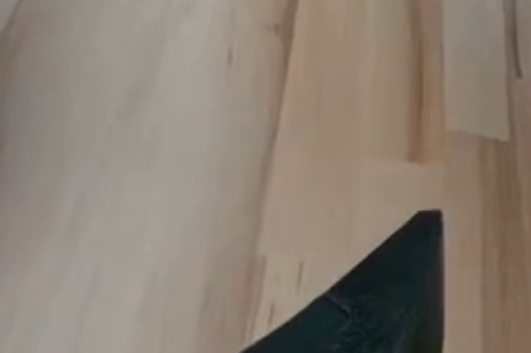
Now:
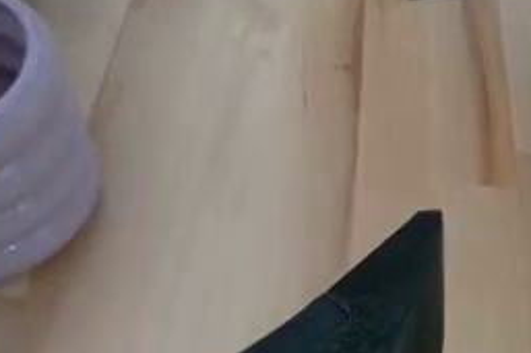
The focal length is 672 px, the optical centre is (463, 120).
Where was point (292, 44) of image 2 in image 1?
[222, 0]
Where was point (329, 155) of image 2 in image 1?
[251, 119]
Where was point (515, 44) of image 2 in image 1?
[457, 21]
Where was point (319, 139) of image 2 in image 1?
[242, 101]
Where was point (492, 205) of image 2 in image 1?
[417, 183]
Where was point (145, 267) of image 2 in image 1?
[39, 221]
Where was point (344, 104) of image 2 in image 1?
[271, 67]
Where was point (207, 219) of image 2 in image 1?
[112, 176]
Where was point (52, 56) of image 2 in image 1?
out of view
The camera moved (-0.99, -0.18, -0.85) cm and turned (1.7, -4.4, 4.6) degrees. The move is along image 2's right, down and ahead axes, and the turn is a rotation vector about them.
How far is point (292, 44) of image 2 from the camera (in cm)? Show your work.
In image 1: (222, 0)
Lens distortion: small
Without the rotation = (222, 0) rotated by (-1.7, 4.4, -4.6) degrees = (272, 40)
Shift in x = 272 - 292 = -20 px
Pixels from centre = 272 - 463 = -191 px
Depth = (focal length * move right - pixels from centre * move ahead) / shift = (672 * (-0.99) - (-191) * (-0.85)) / (-20) = (-665.28 - 162.35) / (-20) = -827.63 / (-20) = 41.4 cm
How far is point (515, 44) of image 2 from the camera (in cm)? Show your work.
In image 1: (457, 21)
Lens distortion: small
Without the rotation = (457, 21) rotated by (-1.7, 4.4, -4.6) degrees = (501, 40)
Shift in x = 501 - 515 = -14 px
Pixels from centre = 501 - 463 = 38 px
Depth = (focal length * move right - pixels from centre * move ahead) / shift = (672 * (-0.99) - 38 * (-0.85)) / (-14) = (-665.28 - (-32.3)) / (-14) = -632.98 / (-14) = 45.2 cm
